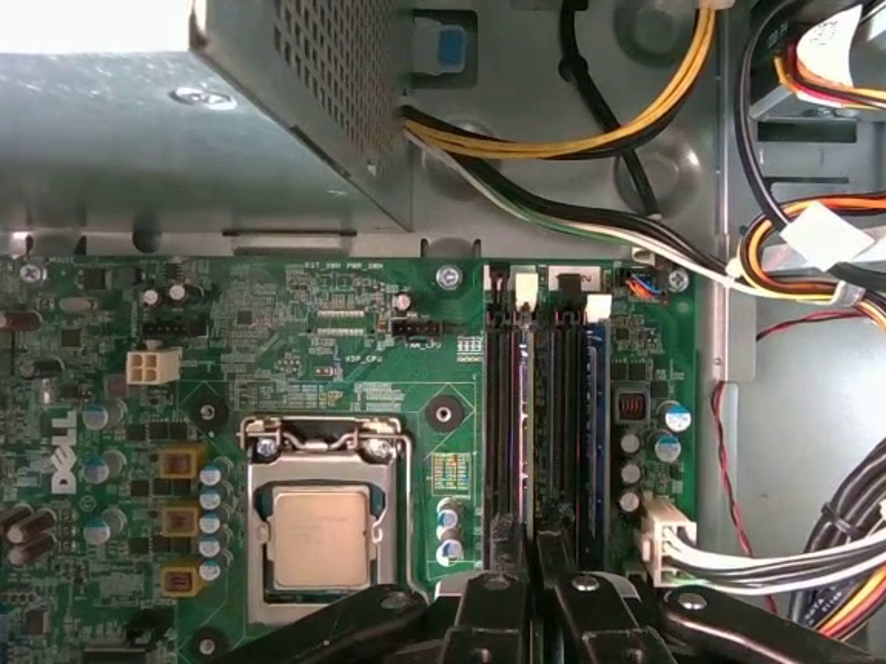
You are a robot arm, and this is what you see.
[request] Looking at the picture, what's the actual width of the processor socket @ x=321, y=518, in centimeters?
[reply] 3.1 centimeters.
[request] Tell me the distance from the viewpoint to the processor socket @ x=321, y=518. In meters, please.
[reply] 0.188 meters.
